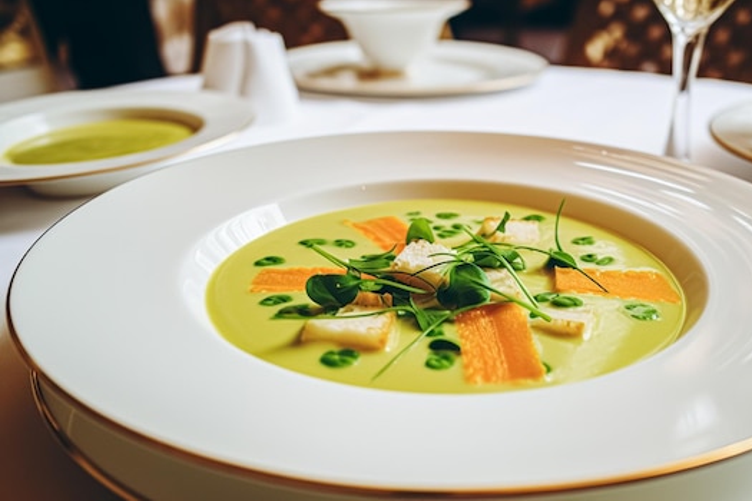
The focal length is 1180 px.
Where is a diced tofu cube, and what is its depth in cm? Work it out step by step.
Pixel: (357, 327)
Opposite edges: (301, 335), (394, 318)
Size in the image = √((394 - 301)² + (335 - 318)²) = 95 px
Physical size ≈ 2.6 cm
Depth = focal length × physical size / size in the image = 1180 × 2.6 / 95 = 32.3 cm
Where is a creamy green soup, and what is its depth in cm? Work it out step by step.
Pixel: (443, 345)
Opposite edges: (206, 298), (683, 302)
Size in the image = √((683 - 206)² + (302 - 298)²) = 477 px
Physical size ≈ 14.0 cm
Depth = focal length × physical size / size in the image = 1180 × 14.0 / 477 = 34.6 cm
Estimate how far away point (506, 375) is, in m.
0.309
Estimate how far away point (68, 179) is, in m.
0.408
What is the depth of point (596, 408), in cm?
27.2
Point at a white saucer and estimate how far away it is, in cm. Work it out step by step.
Pixel: (421, 78)
Opposite edges: (292, 72), (545, 66)
Size in the image = √((545 - 292)² + (72 - 66)²) = 253 px
Physical size ≈ 13.4 cm
Depth = focal length × physical size / size in the image = 1180 × 13.4 / 253 = 62.5 cm
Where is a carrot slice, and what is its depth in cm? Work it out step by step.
Pixel: (618, 284)
Opposite edges: (555, 278), (678, 294)
Size in the image = √((678 - 555)² + (294 - 278)²) = 124 px
Physical size ≈ 3.8 cm
Depth = focal length × physical size / size in the image = 1180 × 3.8 / 124 = 36.2 cm
